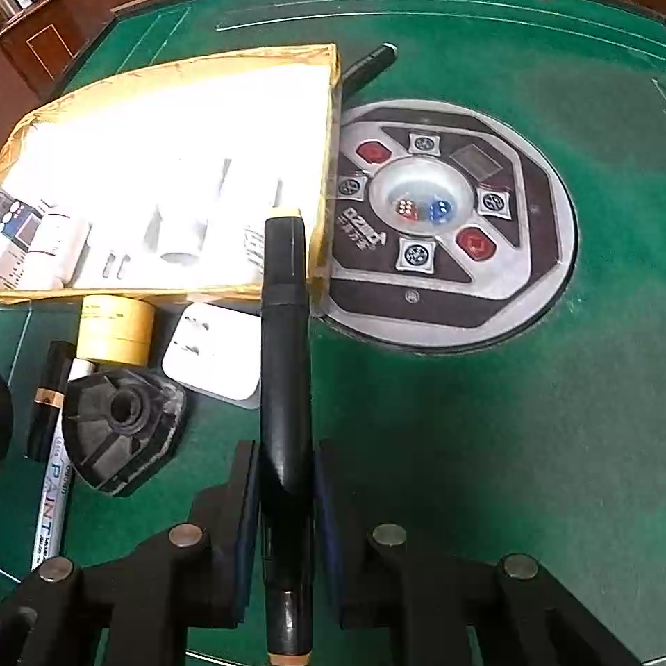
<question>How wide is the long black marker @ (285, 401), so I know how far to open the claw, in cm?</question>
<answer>The width across the long black marker @ (285, 401) works out to 1.5 centimeters.</answer>
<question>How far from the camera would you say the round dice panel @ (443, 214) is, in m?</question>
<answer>The depth of the round dice panel @ (443, 214) is 0.224 meters.</answer>
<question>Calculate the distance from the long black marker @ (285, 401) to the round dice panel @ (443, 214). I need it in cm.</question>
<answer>From the long black marker @ (285, 401) to the round dice panel @ (443, 214) it is 16.4 centimeters.</answer>
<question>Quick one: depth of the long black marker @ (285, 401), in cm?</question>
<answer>In camera coordinates, the long black marker @ (285, 401) has a depth of 11.8 centimeters.</answer>
